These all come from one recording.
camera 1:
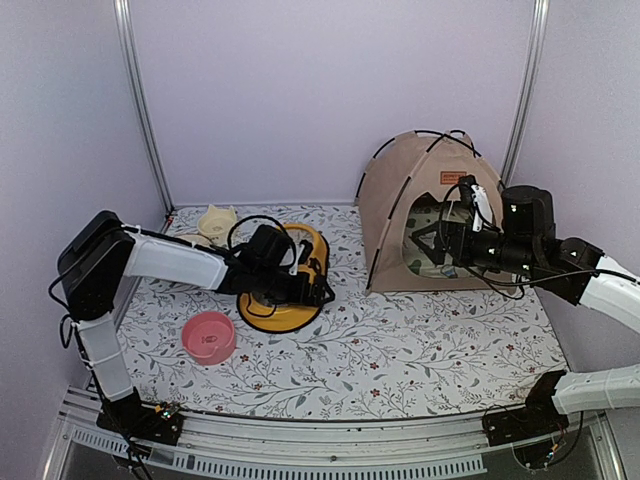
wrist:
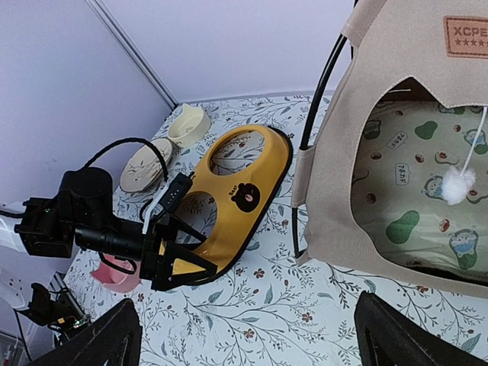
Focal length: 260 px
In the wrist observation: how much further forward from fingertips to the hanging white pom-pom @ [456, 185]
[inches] approx. 8.0 inches
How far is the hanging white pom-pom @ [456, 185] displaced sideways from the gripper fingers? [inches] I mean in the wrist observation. right: 12.3 inches
